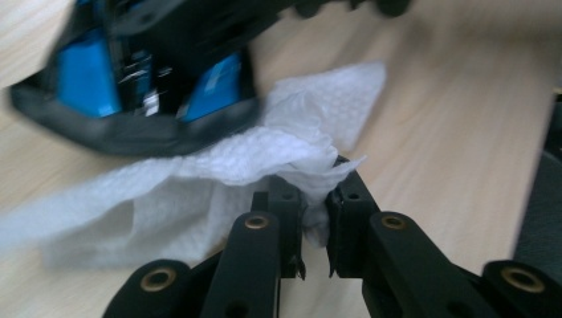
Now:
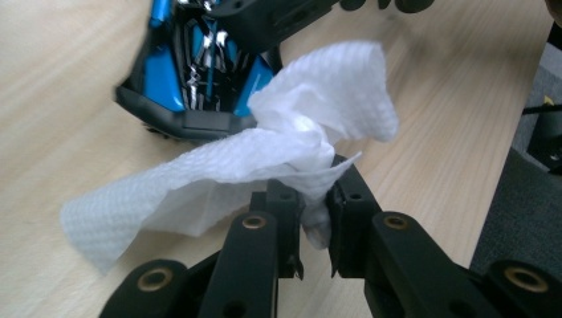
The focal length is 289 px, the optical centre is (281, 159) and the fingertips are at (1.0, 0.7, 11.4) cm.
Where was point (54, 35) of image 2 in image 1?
out of view
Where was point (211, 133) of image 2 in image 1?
[150, 142]
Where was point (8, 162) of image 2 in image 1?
out of view
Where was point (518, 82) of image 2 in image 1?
[545, 69]
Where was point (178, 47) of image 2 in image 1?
[114, 35]
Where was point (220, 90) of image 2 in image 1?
[168, 87]
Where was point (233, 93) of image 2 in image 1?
[185, 91]
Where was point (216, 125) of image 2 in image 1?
[156, 132]
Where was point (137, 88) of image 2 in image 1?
[50, 85]
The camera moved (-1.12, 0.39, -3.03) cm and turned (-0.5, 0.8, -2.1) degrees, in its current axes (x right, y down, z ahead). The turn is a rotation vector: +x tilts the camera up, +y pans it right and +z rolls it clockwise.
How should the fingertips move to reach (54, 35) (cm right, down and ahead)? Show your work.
In image 1: out of view, so can't triangulate
Estimated depth ≈ 14.4 cm
Right of the camera ≈ -11.4 cm
Down from the camera ≈ -6.3 cm
From the fingertips = (right, down, depth) − fingertips = (-11.4, -6.3, 14.4) − (1.0, 0.7, 11.4) = (-12.4, -7.0, 3.0) cm
Between the fingers? no
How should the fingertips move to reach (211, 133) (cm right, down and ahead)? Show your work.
In image 1: (150, 142)
Lens distortion: small
Without the rotation = (150, 142) rotated by (0.5, -0.8, 2.1) degrees = (146, 134)
Shift in x = 146 − 211 = -65 px
Pixels from centre = 146 − 281 = -135 px
Depth = (focal length × move right − pixels from centre × move ahead) ÷ shift = (289 × (-1.12) − (-135) × (-3.03)) ÷ (-65) = (-323.68 − 409.05) ÷ (-65) = -732.73 ÷ (-65) = 11.3 cm
Right of the camera = (x − centre x) × depth ÷ focal length = (211 − 281) × 11.3 ÷ 289 = -2.7 cm
Down from the camera = (y − centre y) × depth ÷ focal length = (133 − 159) × 11.3 ÷ 289 = -1.0 cm
From the fingertips = (right, down, depth) − fingertips = (-2.7, -1.0, 11.3) − (1.0, 0.7, 11.4) = (-3.7, -1.7, -0.1) cm
Between the fingers? maybe
